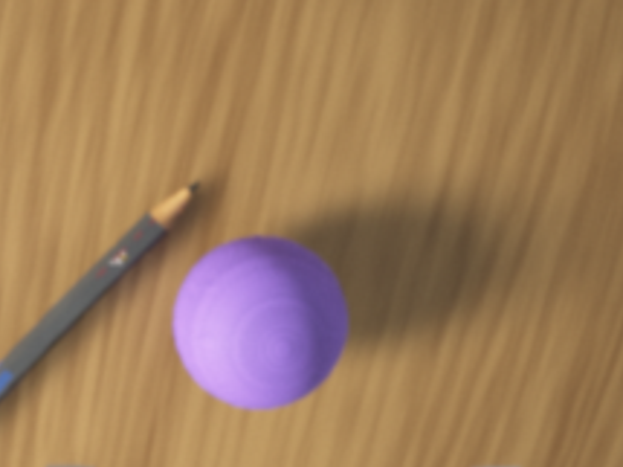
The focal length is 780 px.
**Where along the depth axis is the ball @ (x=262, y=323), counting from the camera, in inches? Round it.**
That's 7 inches.

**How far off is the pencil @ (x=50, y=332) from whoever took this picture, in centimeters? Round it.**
Somewhere near 19 centimeters.

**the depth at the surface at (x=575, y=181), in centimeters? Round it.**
That's 24 centimeters.

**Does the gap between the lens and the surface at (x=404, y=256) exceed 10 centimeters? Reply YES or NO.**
YES

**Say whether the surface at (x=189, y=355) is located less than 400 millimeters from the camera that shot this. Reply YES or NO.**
YES

